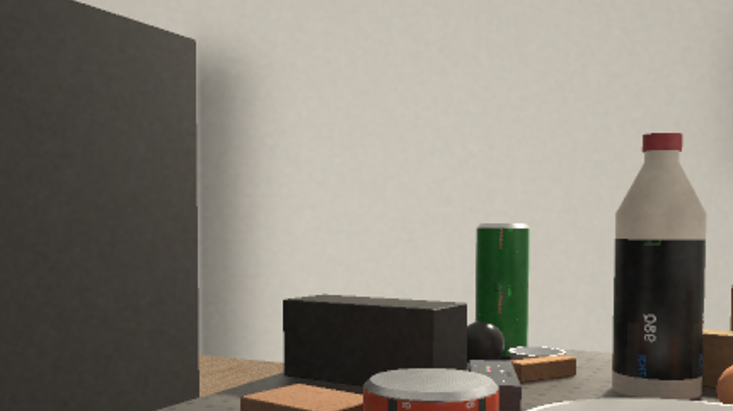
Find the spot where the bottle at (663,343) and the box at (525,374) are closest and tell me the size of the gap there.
~44 millimeters
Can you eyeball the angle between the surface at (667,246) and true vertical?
~0 degrees
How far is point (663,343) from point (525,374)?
~118 millimeters
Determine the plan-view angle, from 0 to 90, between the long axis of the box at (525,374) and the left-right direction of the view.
~30 degrees
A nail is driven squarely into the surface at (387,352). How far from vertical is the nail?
~90 degrees
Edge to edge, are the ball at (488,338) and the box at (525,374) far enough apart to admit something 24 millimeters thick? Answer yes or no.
yes
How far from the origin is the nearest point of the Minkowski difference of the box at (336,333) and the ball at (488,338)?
~52 millimeters
